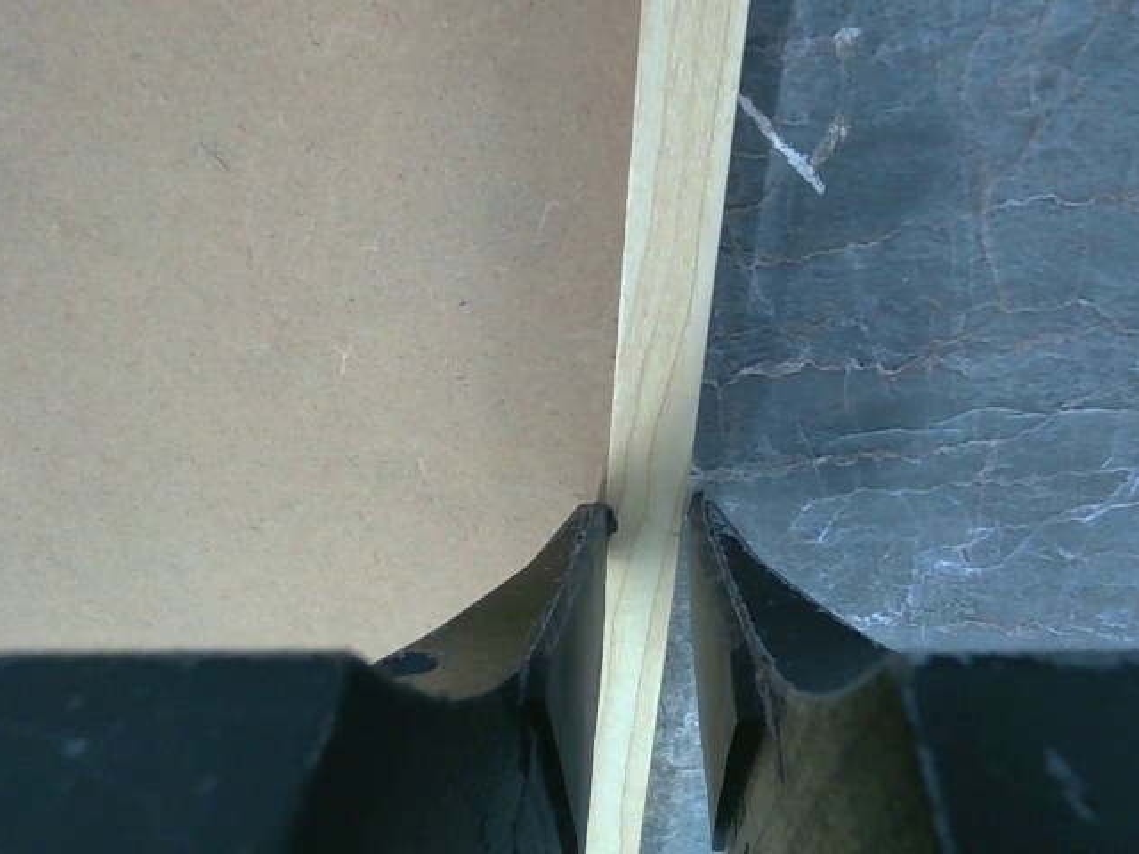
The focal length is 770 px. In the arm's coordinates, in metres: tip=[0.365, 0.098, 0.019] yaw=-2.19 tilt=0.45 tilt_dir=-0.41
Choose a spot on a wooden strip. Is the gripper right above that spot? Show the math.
Wooden strip: at (666, 235)
Spot straight below the gripper: (646, 516)
Error right in the picture ≈ 0.004 m
Error up in the picture ≈ 0.055 m
Picture right, in the arm's axes = (cos(yaw), sin(yaw)) = (cos(-2.19), sin(-2.19)) = (-0.580, -0.814)
Picture up, in the arm's axes = (-sin(yaw), cos(yaw)) = (0.814, -0.580)
Move = error right * picture right + error up * picture up = 0.004 * (-0.580, -0.814) + 0.055 * (0.814, -0.580) = (0.042, -0.035) m
Goal = tip + move = (0.365, 0.098) + (0.042, -0.035) = (0.407, 0.063) m
Distance to move = sqrt(0.042^2 + (-0.035)^2) = 0.055 m
Lined up (within 0.02 m)? 0.055 >= 0.02, so no
